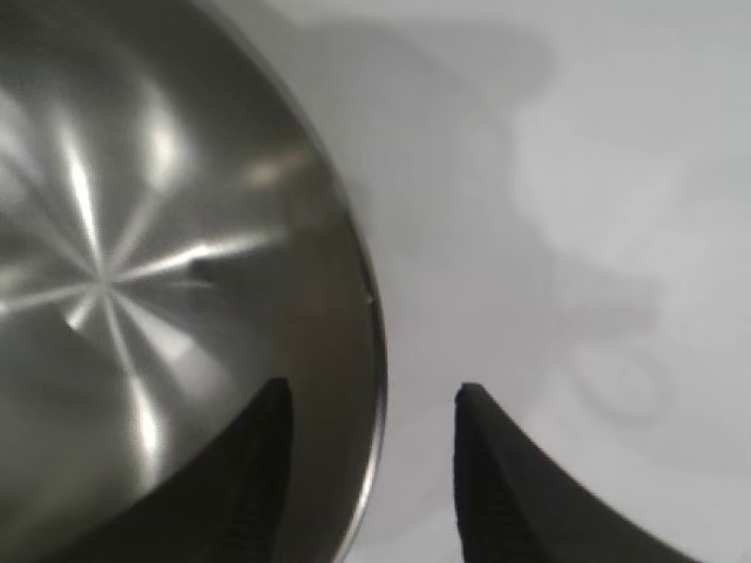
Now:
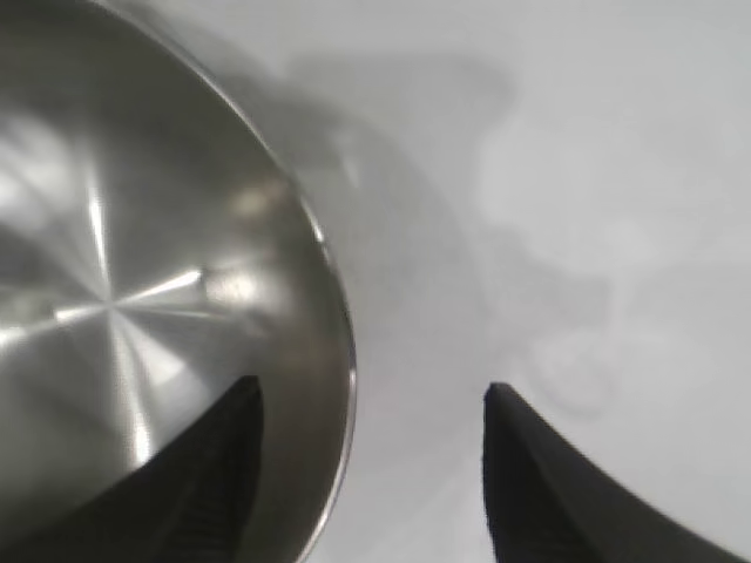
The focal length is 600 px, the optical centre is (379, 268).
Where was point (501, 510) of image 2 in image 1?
on the gripper
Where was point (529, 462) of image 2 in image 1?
on the gripper
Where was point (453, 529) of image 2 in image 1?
out of view
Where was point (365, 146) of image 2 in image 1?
out of view
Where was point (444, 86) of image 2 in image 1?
out of view
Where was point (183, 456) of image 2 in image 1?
on the gripper
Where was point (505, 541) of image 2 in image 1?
on the gripper
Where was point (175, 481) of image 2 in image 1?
on the gripper
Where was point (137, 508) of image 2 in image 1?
on the gripper
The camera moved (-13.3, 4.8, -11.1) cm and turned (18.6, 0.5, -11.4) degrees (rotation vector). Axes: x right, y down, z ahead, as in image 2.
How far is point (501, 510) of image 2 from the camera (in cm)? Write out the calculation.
In image 1: it moves with the camera, so can't triangulate
Estimated depth ~ 10.8 cm
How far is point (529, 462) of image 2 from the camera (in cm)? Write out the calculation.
In image 1: it moves with the camera, so can't triangulate
Estimated depth ~ 9.4 cm
